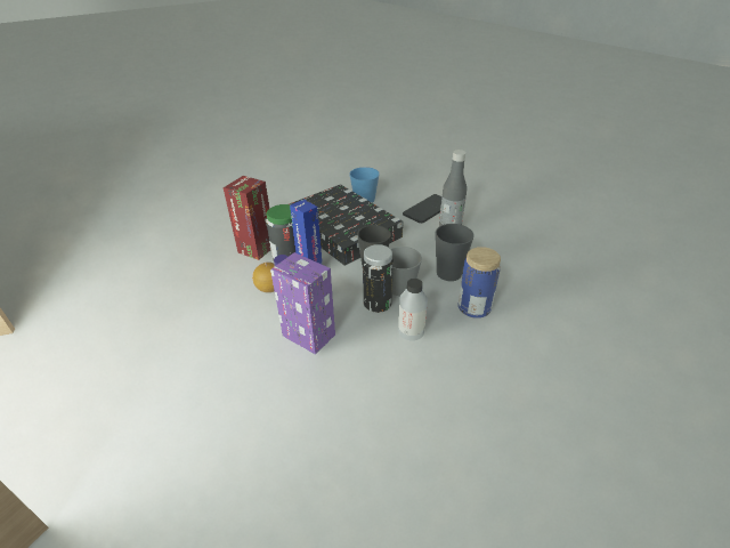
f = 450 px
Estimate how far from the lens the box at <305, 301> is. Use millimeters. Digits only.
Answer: 812
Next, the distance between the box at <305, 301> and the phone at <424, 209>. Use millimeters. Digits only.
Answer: 619
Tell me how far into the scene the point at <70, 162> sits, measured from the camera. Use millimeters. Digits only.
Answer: 1607
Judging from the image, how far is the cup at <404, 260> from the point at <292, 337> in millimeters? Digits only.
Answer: 315
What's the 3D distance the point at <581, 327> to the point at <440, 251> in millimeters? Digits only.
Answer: 332
